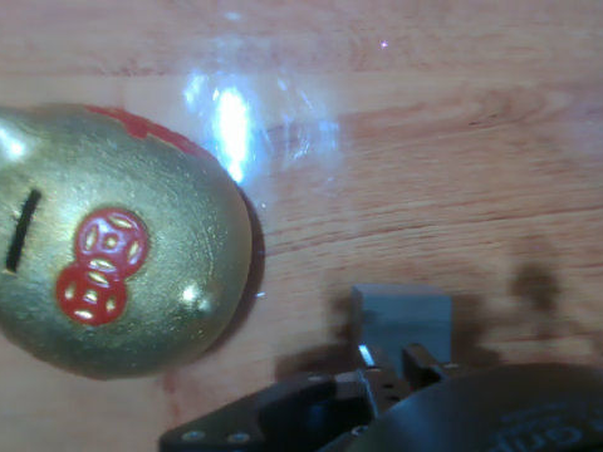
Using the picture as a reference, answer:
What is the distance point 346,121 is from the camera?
1.175ft

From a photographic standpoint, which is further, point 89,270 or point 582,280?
point 582,280

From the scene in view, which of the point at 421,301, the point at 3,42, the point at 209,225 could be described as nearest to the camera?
the point at 209,225

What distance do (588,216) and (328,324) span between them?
18.0cm

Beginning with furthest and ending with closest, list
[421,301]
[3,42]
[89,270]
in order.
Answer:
1. [3,42]
2. [421,301]
3. [89,270]

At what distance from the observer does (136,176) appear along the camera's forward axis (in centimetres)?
24.6

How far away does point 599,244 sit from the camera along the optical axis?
1.208ft

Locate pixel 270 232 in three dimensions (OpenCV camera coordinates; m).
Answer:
(-0.020, 0.004, 0.361)

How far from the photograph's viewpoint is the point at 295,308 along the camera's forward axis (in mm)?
364

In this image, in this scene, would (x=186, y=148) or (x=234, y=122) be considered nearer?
(x=186, y=148)

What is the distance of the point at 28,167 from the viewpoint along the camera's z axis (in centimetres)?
24.1

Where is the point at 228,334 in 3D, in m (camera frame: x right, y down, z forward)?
(-0.047, 0.070, 0.364)

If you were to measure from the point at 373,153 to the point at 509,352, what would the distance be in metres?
0.16

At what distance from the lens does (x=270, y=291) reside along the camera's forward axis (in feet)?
1.19

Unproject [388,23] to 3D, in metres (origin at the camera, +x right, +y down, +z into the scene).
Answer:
(0.054, -0.126, 0.355)

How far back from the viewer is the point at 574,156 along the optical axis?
0.36 meters

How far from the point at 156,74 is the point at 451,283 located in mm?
228

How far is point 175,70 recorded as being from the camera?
353 millimetres

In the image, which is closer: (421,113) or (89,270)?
(89,270)

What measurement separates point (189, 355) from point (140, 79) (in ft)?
0.58

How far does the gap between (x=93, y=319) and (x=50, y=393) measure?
0.16 meters

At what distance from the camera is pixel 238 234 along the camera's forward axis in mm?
278

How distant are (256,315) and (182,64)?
164 millimetres
